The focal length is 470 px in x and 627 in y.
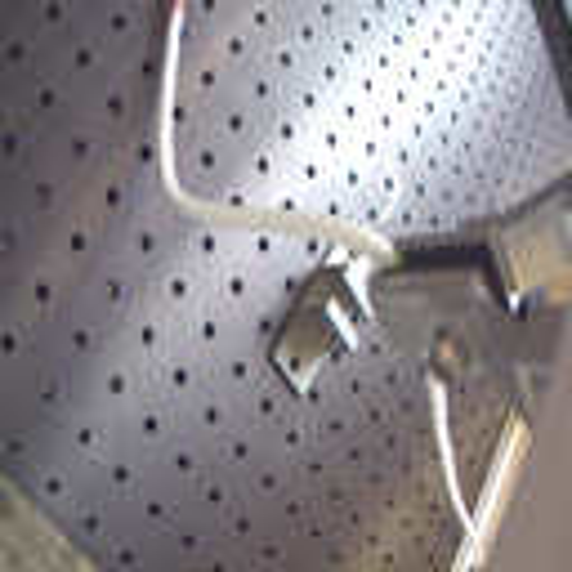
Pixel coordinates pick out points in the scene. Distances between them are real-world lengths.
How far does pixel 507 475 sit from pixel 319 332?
26.1 cm

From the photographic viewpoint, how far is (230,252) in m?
0.260

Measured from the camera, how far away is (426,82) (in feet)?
1.158

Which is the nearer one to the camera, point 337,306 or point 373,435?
point 337,306

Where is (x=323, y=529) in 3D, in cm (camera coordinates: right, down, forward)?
(2.3, 12.1, 30.0)

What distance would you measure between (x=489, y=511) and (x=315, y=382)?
0.233 meters

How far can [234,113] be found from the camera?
26.1 cm

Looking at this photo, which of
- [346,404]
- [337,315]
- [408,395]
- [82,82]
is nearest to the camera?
[82,82]

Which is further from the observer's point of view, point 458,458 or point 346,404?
point 458,458

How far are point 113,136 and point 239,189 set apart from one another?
7.4 cm

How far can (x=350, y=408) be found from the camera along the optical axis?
31.1 centimetres

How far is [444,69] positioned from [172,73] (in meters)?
0.246

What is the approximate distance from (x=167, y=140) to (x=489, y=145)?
0.314m

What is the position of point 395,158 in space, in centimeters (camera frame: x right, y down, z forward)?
(7.7, -7.2, 33.3)

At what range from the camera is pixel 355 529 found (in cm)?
31.6

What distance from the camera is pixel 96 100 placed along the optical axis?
0.216 meters

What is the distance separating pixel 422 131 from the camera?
350 millimetres

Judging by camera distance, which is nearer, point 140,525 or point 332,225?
point 332,225

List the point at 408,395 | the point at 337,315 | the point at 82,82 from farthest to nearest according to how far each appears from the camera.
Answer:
the point at 408,395 → the point at 337,315 → the point at 82,82

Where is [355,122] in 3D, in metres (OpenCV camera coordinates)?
(0.044, -0.085, 0.310)

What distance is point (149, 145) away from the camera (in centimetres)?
23.3

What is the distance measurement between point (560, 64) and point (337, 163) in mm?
846

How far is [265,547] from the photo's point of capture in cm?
27.5
